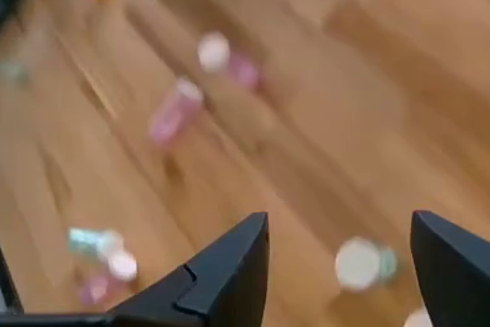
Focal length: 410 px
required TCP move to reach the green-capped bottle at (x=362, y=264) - right by 0.02 metres, down by 0.10 metres, forward by 0.12 metres
